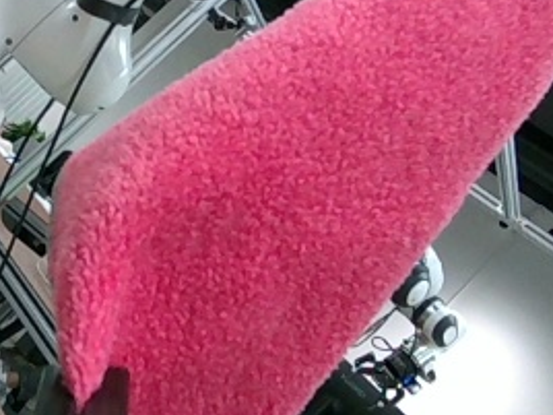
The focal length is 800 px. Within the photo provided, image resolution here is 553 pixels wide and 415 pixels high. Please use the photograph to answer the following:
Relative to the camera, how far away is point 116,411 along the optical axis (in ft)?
0.47

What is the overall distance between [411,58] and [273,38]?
0.095 ft

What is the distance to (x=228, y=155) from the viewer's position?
0.16 m

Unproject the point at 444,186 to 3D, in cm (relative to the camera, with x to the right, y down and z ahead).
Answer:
(3.4, -0.5, 17.7)

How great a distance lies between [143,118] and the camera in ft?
0.53

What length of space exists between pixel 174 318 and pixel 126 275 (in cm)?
1.4

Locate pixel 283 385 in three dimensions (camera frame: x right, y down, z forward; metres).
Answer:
(0.001, 0.036, 0.172)

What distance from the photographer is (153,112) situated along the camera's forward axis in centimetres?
16.3

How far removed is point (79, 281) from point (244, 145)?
43 millimetres

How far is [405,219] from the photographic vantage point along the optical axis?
17.5 cm

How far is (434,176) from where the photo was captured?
176 mm

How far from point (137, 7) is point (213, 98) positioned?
78.7 centimetres

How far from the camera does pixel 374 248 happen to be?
0.17 meters

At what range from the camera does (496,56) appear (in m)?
0.18

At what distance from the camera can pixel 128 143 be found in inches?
6.24

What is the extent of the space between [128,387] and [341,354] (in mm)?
46

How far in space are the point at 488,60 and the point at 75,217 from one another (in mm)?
93

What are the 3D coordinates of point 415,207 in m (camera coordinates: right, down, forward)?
(0.028, -0.001, 0.176)
